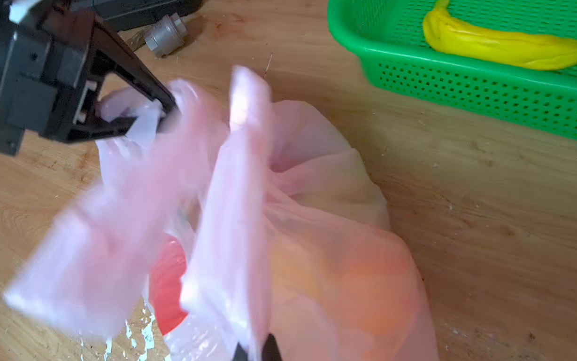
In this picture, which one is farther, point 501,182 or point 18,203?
point 18,203

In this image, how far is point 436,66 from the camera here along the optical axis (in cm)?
27.4

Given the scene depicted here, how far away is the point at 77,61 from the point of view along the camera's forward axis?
15.9 centimetres

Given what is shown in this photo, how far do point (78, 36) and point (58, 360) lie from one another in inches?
13.80

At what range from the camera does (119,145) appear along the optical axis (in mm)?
205

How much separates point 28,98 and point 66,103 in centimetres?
1.8

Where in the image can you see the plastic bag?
(109,249)

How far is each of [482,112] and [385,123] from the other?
0.09m

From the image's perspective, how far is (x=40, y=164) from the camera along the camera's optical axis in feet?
1.55

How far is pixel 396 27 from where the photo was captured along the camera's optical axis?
0.41 metres

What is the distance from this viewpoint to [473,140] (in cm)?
33.9

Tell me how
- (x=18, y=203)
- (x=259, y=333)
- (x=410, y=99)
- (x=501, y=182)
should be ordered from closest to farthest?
(x=259, y=333), (x=501, y=182), (x=410, y=99), (x=18, y=203)

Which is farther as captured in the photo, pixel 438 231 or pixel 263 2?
pixel 263 2

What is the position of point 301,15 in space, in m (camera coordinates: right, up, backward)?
(0.017, 0.228, -0.467)

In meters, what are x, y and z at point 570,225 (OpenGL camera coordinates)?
(0.236, -0.035, -0.292)

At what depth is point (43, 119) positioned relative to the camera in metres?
0.15

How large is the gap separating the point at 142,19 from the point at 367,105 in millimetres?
418

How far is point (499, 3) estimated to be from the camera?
39.3cm
